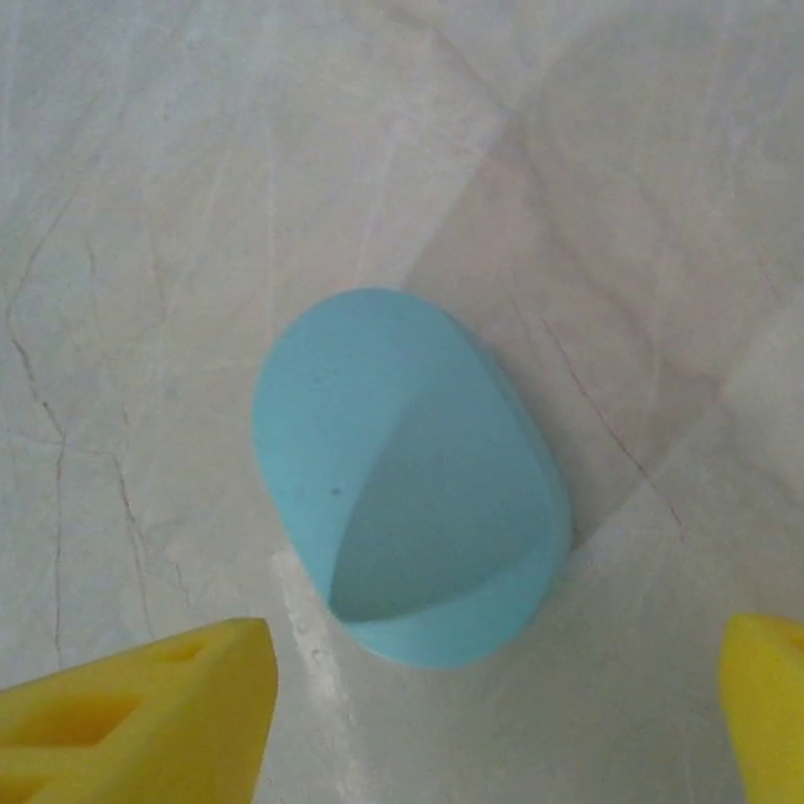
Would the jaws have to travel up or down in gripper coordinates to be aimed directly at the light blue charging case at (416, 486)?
Up.
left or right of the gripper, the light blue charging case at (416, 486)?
Left.
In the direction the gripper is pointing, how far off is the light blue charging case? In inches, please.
0.5 inches.
